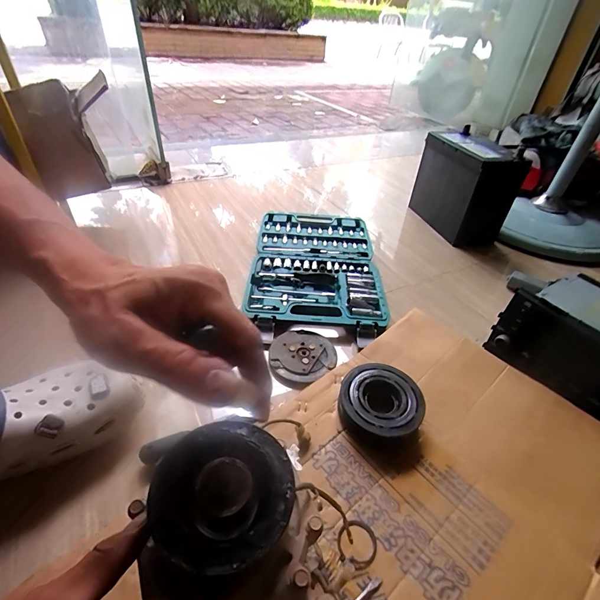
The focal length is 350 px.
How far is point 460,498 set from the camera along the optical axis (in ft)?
1.226

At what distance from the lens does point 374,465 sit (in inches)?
15.64

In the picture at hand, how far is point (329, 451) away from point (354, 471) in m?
0.034

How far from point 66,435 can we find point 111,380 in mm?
66

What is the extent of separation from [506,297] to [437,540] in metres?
0.519

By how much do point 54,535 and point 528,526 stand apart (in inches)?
18.87

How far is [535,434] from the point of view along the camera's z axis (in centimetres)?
42.2

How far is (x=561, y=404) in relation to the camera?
1.488 ft

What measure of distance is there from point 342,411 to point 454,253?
0.533 meters

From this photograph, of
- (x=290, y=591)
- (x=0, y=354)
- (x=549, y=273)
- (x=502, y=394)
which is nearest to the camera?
(x=290, y=591)

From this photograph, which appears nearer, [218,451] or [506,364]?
[218,451]

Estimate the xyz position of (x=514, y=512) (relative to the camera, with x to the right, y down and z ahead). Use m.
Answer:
(0.225, 0.223, 0.364)

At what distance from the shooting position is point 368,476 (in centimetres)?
38.8

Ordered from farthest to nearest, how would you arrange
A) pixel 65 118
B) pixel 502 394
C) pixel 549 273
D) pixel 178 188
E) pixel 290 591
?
pixel 178 188 → pixel 549 273 → pixel 65 118 → pixel 502 394 → pixel 290 591

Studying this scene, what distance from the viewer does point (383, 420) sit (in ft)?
1.316

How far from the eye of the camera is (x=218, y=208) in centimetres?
92.3

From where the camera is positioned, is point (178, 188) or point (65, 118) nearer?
point (65, 118)

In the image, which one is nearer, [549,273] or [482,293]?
[482,293]

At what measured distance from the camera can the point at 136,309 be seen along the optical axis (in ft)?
0.580

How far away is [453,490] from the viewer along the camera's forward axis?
0.380 meters

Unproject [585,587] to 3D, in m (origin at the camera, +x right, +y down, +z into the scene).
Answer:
(0.260, 0.262, 0.316)

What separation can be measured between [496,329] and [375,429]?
0.273 metres

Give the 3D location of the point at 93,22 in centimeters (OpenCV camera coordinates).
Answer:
(-46.1, -61.9, 77.4)
